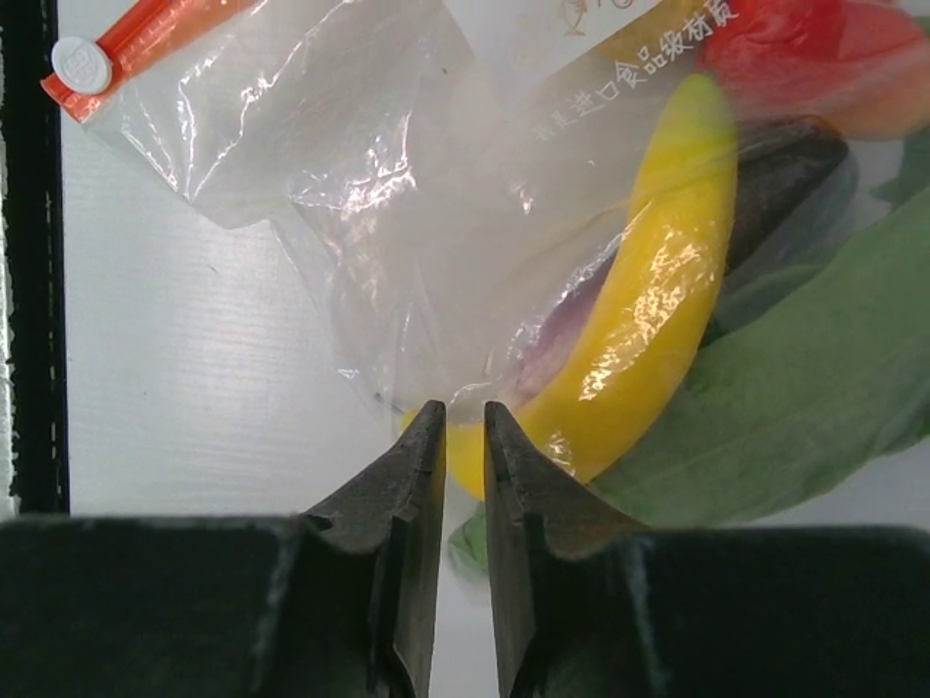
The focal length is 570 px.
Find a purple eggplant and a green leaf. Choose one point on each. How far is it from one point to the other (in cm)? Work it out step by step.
Purple eggplant: pixel (792, 167), depth ~ 15.0 cm
Green leaf: pixel (785, 391), depth ~ 16.6 cm
Difference in the image plane ~ 6.1 cm
Depth difference = 16.6 - 15.0 = 1.6 cm
Total distance = sqrt(difference in the image plane**2 + depth difference**2) = sqrt(6.1**2 + 1.6**2) = 6.3 cm
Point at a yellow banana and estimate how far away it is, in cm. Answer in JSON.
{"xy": [661, 291], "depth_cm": 16.0}
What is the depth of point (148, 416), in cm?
24.1
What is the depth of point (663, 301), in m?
0.16
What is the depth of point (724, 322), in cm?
18.2
